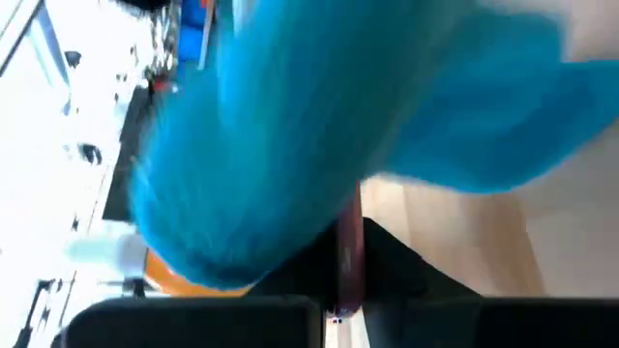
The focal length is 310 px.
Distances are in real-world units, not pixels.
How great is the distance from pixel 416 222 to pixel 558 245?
112 mm

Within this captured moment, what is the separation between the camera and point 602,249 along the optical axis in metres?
0.145

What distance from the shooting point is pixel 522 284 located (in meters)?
0.175

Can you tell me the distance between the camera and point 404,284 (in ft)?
0.204

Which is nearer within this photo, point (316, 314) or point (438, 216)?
point (316, 314)

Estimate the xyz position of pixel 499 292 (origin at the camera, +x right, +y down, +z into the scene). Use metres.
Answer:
(0.113, 0.070, 0.187)

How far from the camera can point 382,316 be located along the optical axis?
0.069m

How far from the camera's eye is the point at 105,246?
0.238m

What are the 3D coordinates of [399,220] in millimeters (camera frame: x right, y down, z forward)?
(80, 41, 287)

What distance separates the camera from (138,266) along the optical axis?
0.247 metres

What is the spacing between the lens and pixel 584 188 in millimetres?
157

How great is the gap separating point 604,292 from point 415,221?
13.4 centimetres

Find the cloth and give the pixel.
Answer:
(319,127)

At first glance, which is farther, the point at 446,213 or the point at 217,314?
the point at 446,213

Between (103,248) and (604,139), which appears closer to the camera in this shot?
(604,139)

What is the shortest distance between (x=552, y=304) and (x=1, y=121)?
339.7 cm

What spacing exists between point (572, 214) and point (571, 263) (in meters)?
0.025

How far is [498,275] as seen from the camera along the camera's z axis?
18.9 cm
